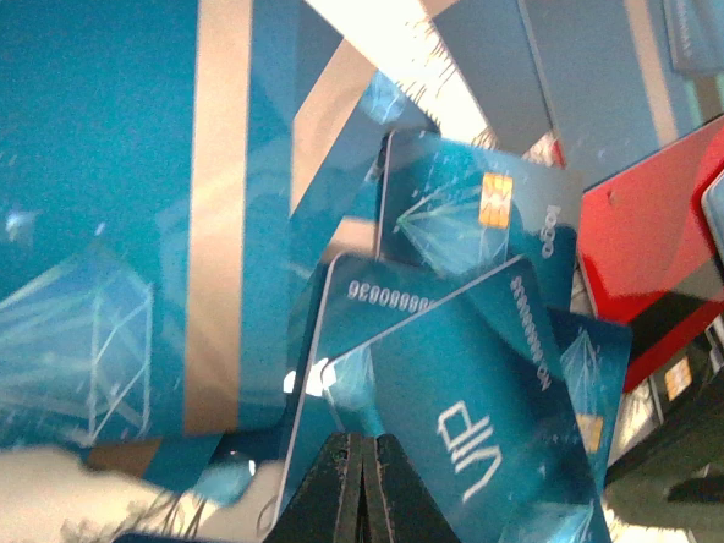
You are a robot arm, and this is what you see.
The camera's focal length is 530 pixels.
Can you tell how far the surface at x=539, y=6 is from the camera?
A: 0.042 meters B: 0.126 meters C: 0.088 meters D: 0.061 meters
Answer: B
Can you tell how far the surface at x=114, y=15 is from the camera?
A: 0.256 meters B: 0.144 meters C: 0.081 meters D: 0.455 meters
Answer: C
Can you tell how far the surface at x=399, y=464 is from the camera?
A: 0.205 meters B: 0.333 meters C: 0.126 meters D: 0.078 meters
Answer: D
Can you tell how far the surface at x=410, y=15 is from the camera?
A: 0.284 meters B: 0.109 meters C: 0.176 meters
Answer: B
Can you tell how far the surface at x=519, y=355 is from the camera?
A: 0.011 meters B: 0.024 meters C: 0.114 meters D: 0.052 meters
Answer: C
